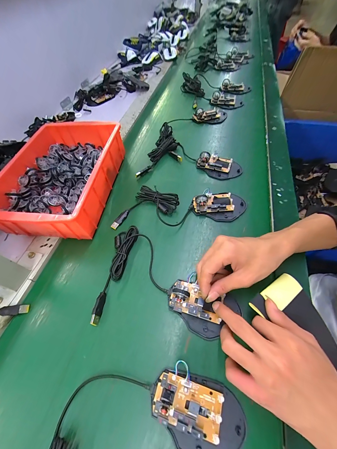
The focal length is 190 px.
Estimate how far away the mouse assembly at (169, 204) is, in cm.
39.4
